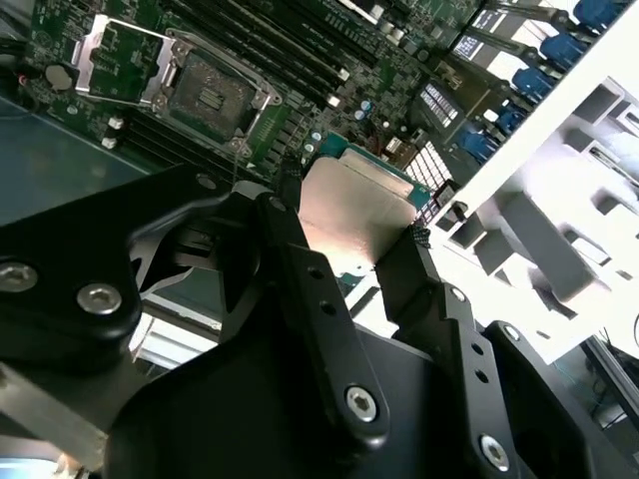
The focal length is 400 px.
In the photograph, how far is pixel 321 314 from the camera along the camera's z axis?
76 mm

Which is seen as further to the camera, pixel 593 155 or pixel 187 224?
pixel 593 155

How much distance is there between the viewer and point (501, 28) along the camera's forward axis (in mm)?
305

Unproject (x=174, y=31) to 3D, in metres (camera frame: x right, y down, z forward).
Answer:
(-0.111, -0.159, 0.303)

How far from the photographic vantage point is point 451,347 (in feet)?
0.30

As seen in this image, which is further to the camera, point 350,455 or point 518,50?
point 518,50

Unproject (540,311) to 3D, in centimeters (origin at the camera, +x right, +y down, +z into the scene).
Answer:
(27.8, 9.3, 49.0)

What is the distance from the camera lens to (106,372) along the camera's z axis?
0.205 ft

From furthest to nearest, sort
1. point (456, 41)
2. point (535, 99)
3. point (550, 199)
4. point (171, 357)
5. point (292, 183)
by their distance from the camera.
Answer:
point (171, 357) > point (550, 199) > point (456, 41) > point (535, 99) > point (292, 183)

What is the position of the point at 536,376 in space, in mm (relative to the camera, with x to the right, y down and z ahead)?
(53, 34, 95)

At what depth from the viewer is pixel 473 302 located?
485mm

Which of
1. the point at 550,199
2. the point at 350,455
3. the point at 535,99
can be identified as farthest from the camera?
the point at 550,199

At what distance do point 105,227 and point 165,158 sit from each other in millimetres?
310

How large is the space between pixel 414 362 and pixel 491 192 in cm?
15.4

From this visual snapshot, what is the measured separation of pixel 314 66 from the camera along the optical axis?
31.6 centimetres

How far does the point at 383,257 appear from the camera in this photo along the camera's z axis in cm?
15.2

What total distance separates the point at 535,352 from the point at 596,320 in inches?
19.55

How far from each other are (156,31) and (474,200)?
0.27 m

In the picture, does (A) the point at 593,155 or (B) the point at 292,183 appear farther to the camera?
(A) the point at 593,155

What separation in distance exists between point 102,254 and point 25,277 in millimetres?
13

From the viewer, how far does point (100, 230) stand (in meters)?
0.07

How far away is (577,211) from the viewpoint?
15.84 inches

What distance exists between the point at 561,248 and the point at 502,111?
0.15 meters
